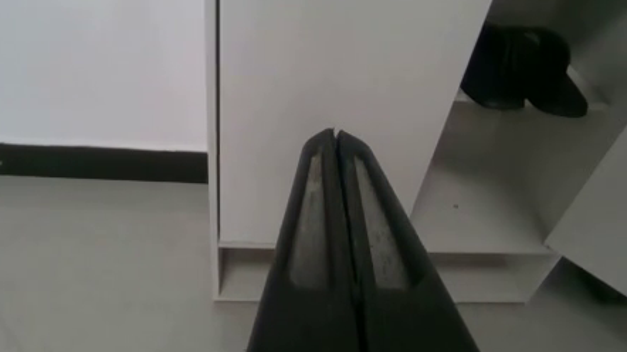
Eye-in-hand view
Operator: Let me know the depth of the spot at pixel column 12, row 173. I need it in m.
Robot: 0.657 m
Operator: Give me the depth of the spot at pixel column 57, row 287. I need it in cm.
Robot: 55.8 cm
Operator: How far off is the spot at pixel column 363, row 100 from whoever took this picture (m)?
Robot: 0.380 m
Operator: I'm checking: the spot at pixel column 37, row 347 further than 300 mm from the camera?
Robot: yep
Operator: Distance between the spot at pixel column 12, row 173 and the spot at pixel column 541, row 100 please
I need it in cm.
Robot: 69.8 cm
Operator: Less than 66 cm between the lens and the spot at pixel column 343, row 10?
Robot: yep
